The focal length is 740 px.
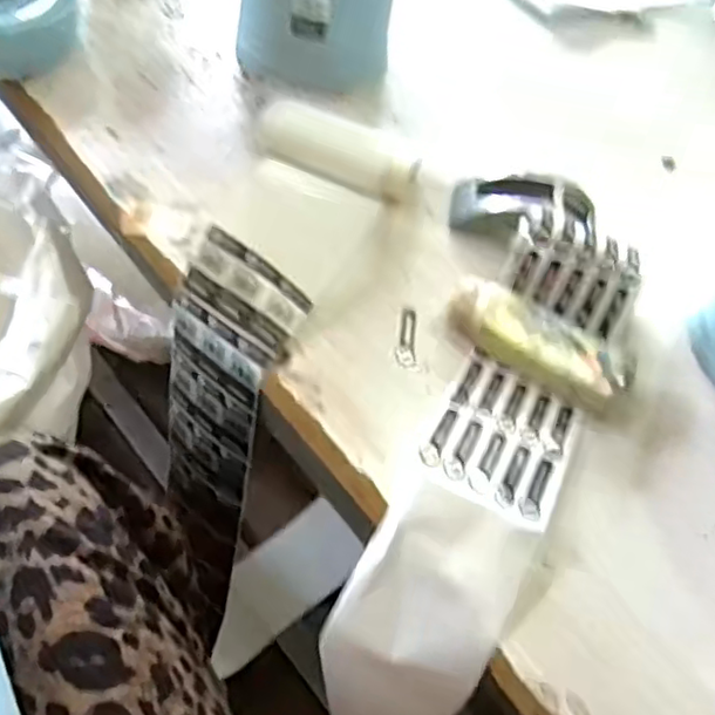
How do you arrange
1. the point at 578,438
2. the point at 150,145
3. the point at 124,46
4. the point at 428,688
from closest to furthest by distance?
the point at 428,688 → the point at 578,438 → the point at 150,145 → the point at 124,46

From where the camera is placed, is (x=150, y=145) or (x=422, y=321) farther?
(x=150, y=145)

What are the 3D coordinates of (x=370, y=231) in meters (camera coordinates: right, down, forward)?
(0.011, -0.105, 0.624)

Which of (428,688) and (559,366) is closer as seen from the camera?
(428,688)

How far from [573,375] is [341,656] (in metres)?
0.258

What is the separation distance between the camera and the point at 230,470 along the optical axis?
61.2 centimetres

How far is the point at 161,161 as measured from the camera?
64.3 cm

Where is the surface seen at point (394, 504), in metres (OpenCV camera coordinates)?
(0.025, 0.098, 0.491)

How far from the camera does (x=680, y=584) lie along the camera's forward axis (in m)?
0.487

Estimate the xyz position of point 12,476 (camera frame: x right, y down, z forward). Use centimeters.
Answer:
(-22.7, 7.9, 48.9)

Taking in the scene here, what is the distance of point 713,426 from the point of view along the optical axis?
0.564 metres

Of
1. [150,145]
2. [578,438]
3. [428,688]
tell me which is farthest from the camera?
[150,145]

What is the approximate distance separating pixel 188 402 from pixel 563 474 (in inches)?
11.95

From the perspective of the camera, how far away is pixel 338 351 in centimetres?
55.6

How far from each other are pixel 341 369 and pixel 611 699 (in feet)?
0.912

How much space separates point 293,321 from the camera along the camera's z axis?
557 mm

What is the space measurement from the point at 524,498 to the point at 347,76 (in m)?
0.450

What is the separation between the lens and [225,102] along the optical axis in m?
0.702

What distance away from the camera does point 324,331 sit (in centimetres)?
56.3

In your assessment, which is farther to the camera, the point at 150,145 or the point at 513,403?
the point at 150,145

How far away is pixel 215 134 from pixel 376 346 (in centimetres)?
26.4

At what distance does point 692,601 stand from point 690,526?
0.056 m

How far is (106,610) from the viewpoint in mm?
461
